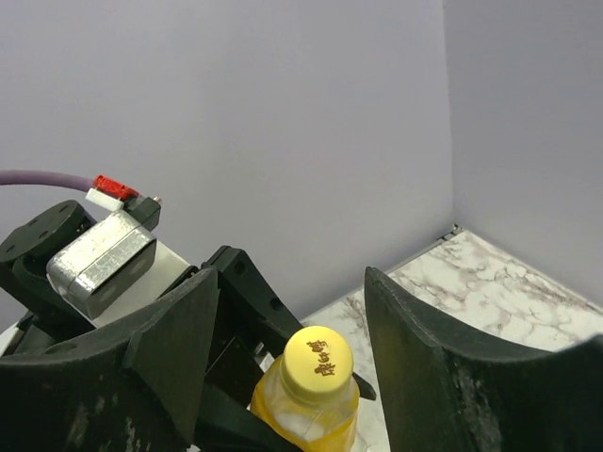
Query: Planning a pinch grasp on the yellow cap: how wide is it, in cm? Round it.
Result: 3 cm.
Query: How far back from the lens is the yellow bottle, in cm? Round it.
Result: 15 cm.
